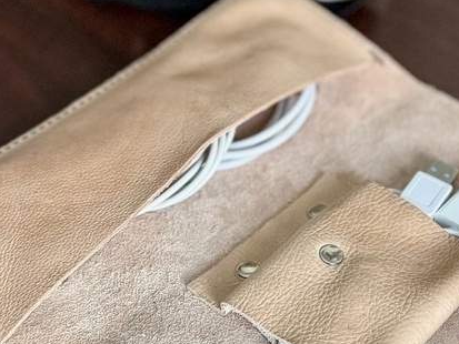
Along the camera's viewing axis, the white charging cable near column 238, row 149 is 54.0 centimeters out.
